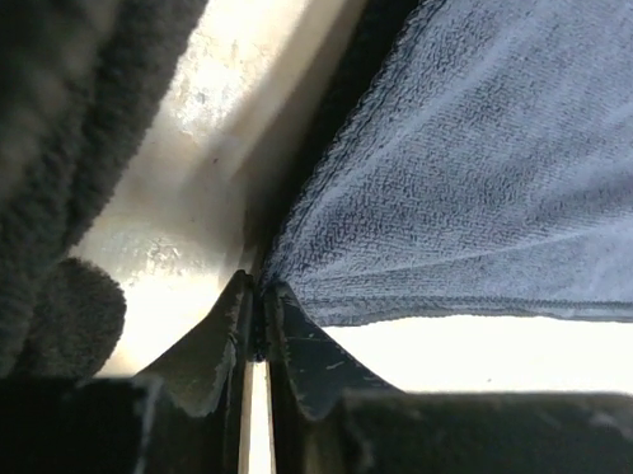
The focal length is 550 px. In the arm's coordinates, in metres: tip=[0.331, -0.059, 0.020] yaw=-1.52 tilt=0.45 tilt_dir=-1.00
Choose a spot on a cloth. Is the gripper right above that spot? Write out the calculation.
Cloth: at (551, 179)
Spot straight below the gripper: (245, 262)
Error right in the image ≈ 0.107 m
Error up in the image ≈ 0.004 m
Image right, in the arm's axes = (cos(yaw), sin(yaw)) = (cos(-1.52), sin(-1.52)) = (0.051, -0.999)
Image up, in the arm's axes = (-sin(yaw), cos(yaw)) = (0.999, 0.051)
Move = error right × image right + error up × image up = 0.107 × (0.051, -0.999) + 0.004 × (0.999, 0.051) = (0.009, -0.107) m
Target = tip + move = (0.331, -0.059) + (0.009, -0.107) = (0.340, -0.166) m
Length of the move = √(0.009² + (-0.107)²) = 0.107 m
Lined up (within 0.02 m)? 0.107 ≥ 0.02, so no
